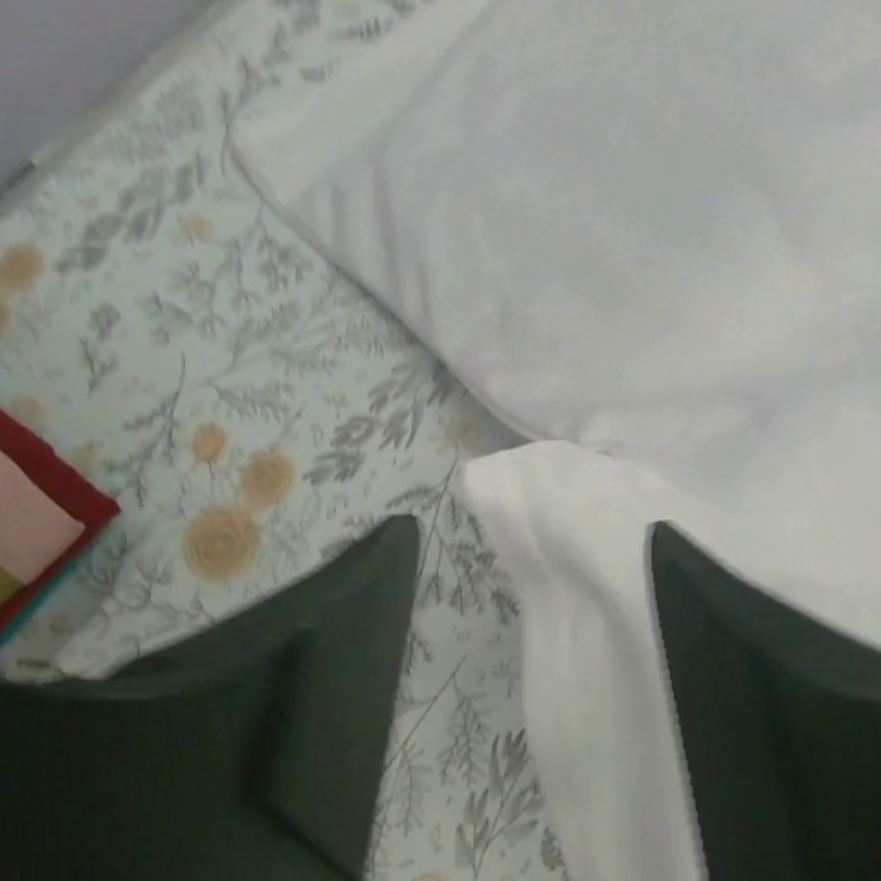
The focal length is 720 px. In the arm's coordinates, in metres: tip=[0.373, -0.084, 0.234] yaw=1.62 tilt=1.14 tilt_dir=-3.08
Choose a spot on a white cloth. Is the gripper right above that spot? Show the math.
White cloth: at (788, 256)
Where the gripper would land: (532, 561)
Offset right in the picture ≈ 0.108 m
Offset up in the picture ≈ 0.141 m
Picture right, in the arm's axes = (cos(yaw), sin(yaw)) = (cos(1.62), sin(1.62)) = (-0.049, 0.999)
Picture up, in the arm's axes = (-sin(yaw), cos(yaw)) = (-0.999, -0.049)
Move = offset right × picture right + offset up × picture up = 0.108 × (-0.049, 0.999) + 0.141 × (-0.999, -0.049) = (-0.146, 0.101) m
Target = tip + move = (0.373, -0.084) + (-0.146, 0.101) = (0.227, 0.017) m
Length of the move = √((-0.146)² + 0.101²) = 0.178 m
Lined up (within 0.02 m)? 0.178 ≥ 0.02, so no
